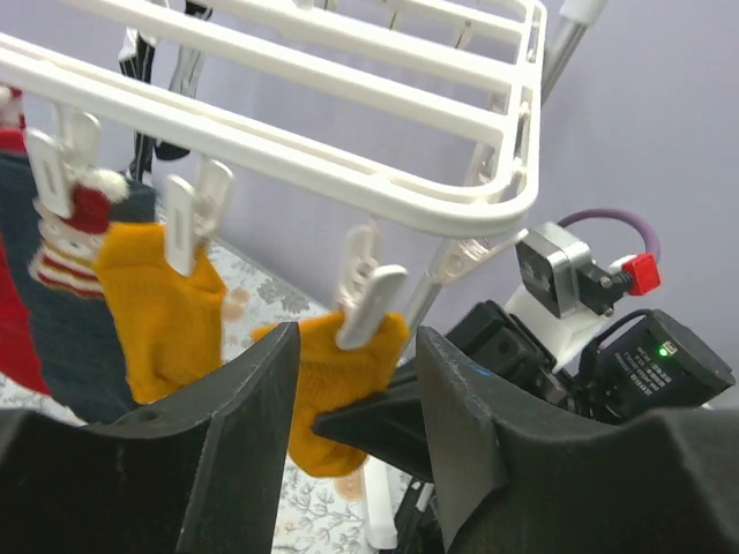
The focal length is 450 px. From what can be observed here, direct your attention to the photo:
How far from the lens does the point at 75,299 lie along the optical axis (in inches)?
10.14

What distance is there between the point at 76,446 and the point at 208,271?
180 mm

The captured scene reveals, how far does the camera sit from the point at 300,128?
0.658 m

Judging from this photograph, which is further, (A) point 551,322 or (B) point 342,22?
(B) point 342,22

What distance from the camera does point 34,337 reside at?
0.950 ft

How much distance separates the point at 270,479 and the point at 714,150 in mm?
558

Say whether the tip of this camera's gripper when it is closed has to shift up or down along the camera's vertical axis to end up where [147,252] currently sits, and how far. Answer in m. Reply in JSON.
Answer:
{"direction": "up", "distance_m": 0.032}

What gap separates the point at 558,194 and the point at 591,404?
35.3cm

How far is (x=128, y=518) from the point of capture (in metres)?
0.049

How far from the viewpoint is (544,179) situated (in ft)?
1.804

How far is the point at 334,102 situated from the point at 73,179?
18.31 inches

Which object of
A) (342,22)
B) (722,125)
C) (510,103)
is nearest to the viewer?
(510,103)

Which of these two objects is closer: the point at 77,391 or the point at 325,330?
the point at 325,330

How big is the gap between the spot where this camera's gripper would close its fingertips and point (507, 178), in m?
0.090

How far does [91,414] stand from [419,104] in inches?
12.69

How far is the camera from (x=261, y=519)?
9.9 cm

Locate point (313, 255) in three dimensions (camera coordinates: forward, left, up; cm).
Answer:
(75.6, 7.8, 4.3)

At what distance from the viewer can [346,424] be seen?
0.245 metres

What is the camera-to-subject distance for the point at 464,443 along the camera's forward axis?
83 mm

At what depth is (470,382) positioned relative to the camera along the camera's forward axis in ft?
0.308

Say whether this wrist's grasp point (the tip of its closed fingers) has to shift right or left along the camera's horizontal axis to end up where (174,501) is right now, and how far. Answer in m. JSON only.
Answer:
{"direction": "left", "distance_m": 0.022}

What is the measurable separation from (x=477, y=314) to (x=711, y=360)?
128 mm

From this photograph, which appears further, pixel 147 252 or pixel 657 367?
pixel 657 367

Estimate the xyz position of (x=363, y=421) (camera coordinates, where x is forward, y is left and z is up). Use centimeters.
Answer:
(24.5, -0.1, -7.6)

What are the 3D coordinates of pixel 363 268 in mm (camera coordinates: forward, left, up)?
(188, -1, 5)

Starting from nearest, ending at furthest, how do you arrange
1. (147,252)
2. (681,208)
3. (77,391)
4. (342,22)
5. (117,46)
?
(147,252)
(342,22)
(77,391)
(681,208)
(117,46)

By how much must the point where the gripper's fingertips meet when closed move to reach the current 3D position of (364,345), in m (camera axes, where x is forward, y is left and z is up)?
(0.070, -0.003, -0.013)
